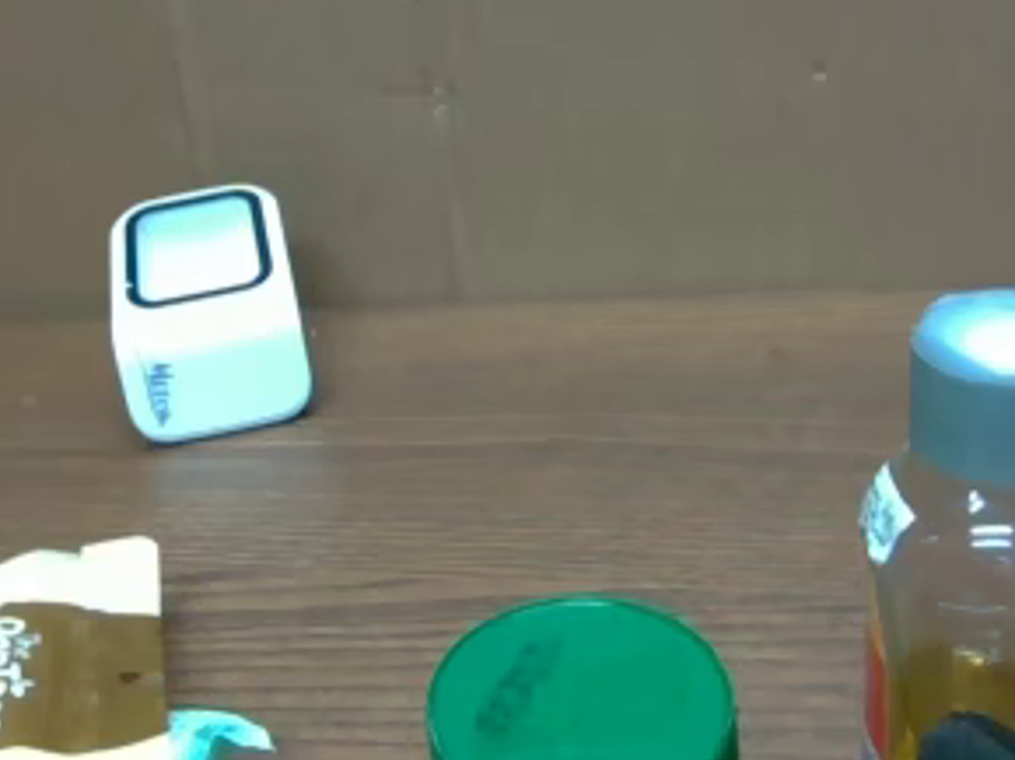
Q: If a spotlight crossed the photo starting at the right edge, would it light the white barcode scanner before or after lighting the centre?
(1) after
(2) before
A: (1)
Q: For a person standing where the camera is and facing the same way, which hand, right or left, is nearer to the white barcode scanner?
(1) left
(2) right
A: (1)
